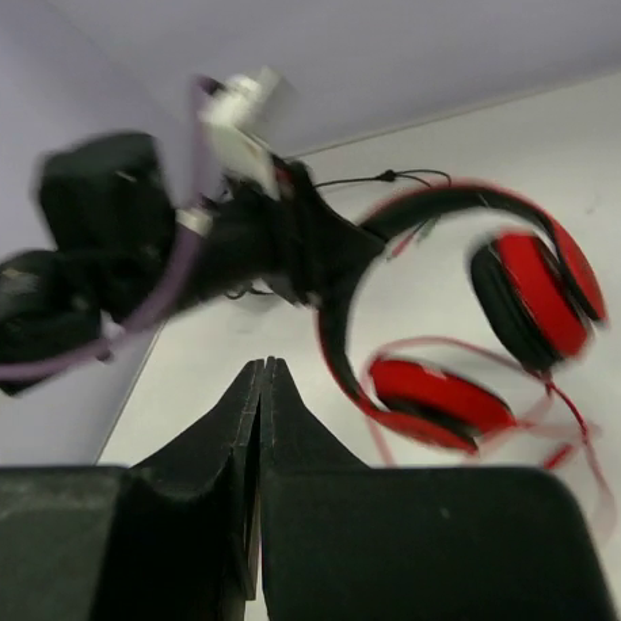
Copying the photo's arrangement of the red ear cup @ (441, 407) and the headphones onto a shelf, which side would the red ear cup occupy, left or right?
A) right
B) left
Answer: B)
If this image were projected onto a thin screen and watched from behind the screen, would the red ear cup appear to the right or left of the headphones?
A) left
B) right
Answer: B)
